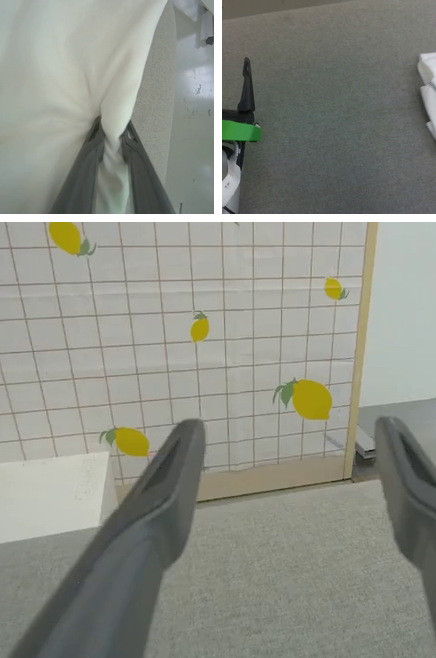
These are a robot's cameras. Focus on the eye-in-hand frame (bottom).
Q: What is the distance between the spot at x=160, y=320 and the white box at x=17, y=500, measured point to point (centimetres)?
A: About 35.0 centimetres.
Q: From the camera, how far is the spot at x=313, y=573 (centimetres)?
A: About 24.8 centimetres.
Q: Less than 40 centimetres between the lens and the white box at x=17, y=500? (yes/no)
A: No.
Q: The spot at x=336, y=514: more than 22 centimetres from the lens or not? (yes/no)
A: Yes.
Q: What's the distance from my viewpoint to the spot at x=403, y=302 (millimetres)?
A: About 948 millimetres.
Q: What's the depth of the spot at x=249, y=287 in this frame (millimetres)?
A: About 700 millimetres.
